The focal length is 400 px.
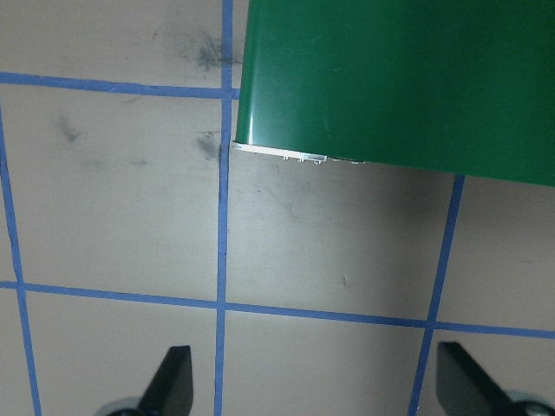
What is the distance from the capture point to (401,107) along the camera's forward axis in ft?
1.031

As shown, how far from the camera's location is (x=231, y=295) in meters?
0.450

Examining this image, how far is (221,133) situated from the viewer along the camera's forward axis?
40.0 centimetres

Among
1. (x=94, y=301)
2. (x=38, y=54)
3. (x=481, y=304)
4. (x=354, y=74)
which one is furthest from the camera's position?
(x=94, y=301)

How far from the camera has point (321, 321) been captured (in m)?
0.452

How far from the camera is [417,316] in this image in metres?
0.443

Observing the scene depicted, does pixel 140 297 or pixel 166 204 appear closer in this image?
pixel 166 204

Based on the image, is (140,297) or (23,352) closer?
(140,297)

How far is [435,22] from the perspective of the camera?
0.981 ft

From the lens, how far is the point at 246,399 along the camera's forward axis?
19.19 inches

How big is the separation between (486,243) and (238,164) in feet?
0.883

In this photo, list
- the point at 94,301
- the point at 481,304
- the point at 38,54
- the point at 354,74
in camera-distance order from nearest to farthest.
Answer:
the point at 354,74 < the point at 38,54 < the point at 481,304 < the point at 94,301

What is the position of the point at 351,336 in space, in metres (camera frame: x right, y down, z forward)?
(0.080, 0.147, 0.455)

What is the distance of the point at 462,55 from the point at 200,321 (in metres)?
0.372

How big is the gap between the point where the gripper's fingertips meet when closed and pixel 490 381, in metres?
0.067

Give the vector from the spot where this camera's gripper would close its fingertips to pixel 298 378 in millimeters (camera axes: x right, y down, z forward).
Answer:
(9, 144, 314)

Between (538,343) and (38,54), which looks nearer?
(38,54)

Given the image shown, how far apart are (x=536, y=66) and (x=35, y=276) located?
21.03 inches

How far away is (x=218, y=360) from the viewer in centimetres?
47.5

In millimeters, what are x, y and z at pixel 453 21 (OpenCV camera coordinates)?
(129, -139, 298)

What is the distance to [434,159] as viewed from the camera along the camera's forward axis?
0.322 metres

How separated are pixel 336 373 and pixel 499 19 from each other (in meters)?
0.389

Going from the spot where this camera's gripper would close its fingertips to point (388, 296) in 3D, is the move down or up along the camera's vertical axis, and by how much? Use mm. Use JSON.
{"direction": "down", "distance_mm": 39}

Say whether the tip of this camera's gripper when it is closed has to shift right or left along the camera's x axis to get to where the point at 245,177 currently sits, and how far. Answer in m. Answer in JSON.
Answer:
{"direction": "left", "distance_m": 0.048}

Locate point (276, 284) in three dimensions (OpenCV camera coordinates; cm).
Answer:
(-0.6, 8.6, 44.3)

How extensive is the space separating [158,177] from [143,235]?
0.068m

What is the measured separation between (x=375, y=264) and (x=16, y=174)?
39.4 centimetres
